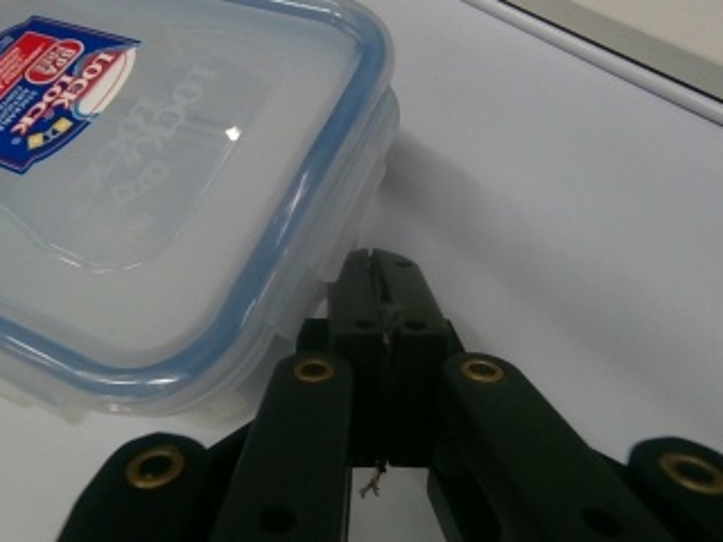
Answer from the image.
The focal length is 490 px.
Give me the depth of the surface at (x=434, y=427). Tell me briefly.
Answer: Its depth is about 8.0 centimetres.
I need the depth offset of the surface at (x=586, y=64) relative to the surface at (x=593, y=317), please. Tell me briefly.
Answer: By about 4.1 centimetres.
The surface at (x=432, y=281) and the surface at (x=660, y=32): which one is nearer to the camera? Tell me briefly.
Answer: The surface at (x=432, y=281) is closer to the camera.
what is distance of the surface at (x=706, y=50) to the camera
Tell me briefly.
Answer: That's 14.3 centimetres.
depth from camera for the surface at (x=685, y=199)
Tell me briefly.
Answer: About 13.7 centimetres from the camera.
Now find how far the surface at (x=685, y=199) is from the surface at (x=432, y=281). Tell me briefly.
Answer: It comes to 7.2 centimetres.
